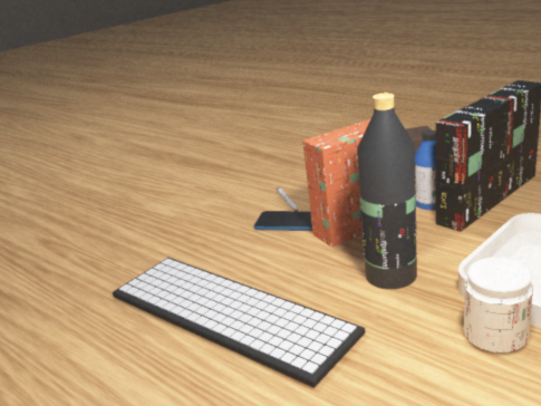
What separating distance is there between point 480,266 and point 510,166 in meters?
0.446

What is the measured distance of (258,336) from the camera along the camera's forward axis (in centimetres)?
84.0

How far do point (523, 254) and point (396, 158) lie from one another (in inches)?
12.67

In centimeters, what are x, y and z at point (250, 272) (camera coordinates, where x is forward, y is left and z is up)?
(103.3, 3.5, -12.5)

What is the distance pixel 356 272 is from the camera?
0.985 metres

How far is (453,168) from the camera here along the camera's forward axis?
101.8 centimetres

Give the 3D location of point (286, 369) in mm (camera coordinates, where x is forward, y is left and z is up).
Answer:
(773, -22, -226)

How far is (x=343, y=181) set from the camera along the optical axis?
1034mm

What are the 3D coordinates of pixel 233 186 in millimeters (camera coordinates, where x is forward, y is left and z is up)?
(1395, 87, 39)

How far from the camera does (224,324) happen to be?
87.8 cm

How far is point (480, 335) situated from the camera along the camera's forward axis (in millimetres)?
756

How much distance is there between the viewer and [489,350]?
0.757 meters

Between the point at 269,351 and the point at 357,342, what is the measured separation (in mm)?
128

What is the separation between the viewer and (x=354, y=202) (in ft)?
3.491

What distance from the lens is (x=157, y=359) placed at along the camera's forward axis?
2.794 feet
